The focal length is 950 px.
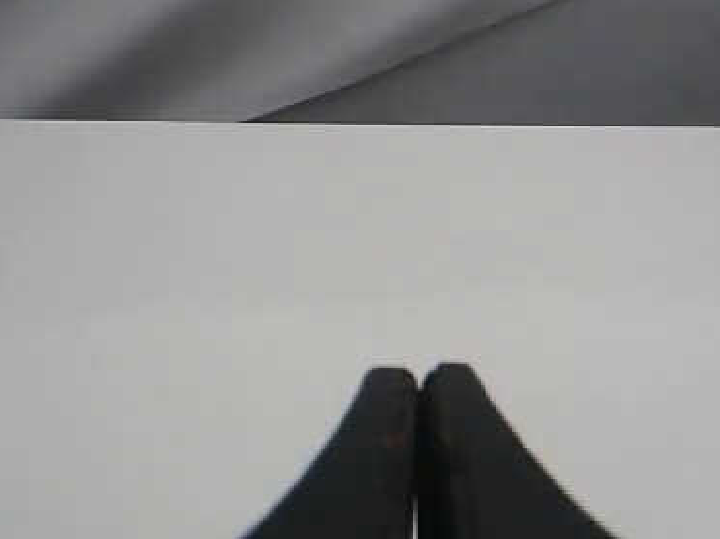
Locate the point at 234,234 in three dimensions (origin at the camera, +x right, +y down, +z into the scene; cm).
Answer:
(-7.3, -2.1, 56.3)

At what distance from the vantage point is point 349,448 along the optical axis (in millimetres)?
94

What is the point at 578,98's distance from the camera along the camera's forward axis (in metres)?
0.988

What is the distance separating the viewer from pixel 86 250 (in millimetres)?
547

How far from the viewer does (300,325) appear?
0.483 m

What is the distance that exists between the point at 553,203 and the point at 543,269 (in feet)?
0.272

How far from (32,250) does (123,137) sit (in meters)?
0.158

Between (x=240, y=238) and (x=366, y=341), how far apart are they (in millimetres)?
125

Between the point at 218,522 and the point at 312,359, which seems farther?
the point at 312,359

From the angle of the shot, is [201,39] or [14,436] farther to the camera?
[201,39]

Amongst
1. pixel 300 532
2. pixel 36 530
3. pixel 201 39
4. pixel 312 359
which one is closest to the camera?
pixel 300 532

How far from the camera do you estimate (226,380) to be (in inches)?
17.59

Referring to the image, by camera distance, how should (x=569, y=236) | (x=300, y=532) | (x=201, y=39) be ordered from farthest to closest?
(x=201, y=39) → (x=569, y=236) → (x=300, y=532)

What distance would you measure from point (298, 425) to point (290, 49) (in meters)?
0.588

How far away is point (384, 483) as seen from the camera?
8.7 cm

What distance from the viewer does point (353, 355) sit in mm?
462

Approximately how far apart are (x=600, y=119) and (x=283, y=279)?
59.0cm

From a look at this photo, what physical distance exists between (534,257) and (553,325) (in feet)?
0.223

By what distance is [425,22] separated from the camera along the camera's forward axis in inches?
36.61

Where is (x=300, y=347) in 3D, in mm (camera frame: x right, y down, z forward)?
(-29, 38, 469)

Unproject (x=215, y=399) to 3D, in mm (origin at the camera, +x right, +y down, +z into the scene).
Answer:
(-64, 58, 435)

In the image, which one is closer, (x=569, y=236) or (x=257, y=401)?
(x=257, y=401)

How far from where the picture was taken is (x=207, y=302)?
502 millimetres
